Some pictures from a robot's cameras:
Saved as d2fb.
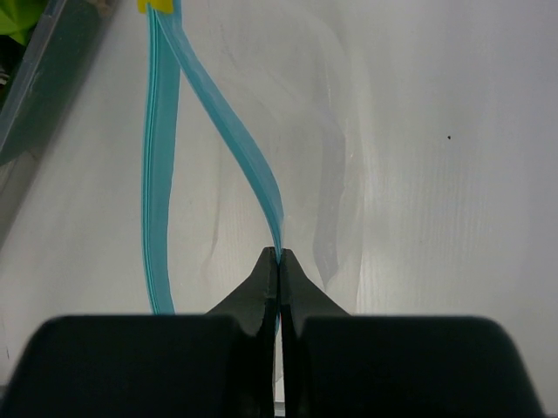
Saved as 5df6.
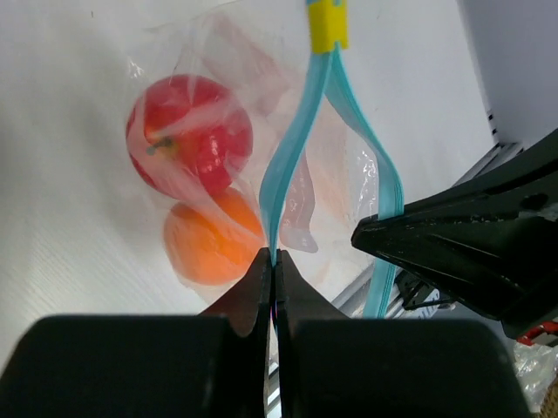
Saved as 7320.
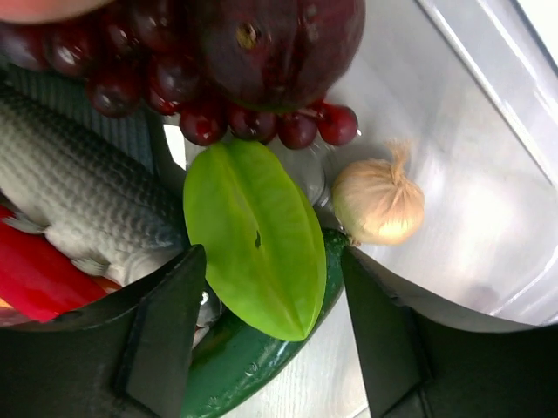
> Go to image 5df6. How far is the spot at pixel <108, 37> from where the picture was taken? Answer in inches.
Maybe 11.7 inches.
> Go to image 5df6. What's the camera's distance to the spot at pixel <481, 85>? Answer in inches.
Depth: 22.7 inches.
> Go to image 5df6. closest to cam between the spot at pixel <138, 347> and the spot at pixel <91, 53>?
It's the spot at pixel <138, 347>.
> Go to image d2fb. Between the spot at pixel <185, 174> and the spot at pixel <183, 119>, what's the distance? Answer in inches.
roughly 2.0 inches
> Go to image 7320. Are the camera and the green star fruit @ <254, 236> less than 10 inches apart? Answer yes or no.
yes
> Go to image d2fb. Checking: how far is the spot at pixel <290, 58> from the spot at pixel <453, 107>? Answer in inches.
They're about 5.7 inches apart.
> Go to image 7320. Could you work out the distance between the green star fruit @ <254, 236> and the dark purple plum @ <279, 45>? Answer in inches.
Looks like 3.0 inches.
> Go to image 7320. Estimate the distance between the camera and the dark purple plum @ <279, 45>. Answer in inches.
I'd estimate 3.5 inches.
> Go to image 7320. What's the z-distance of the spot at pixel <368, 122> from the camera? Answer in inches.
6.9 inches or so.
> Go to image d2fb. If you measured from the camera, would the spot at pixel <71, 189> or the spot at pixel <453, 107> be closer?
Should be the spot at pixel <453, 107>.
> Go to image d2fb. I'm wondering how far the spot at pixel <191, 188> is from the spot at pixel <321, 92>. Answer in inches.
About 5.9 inches, straight-line.
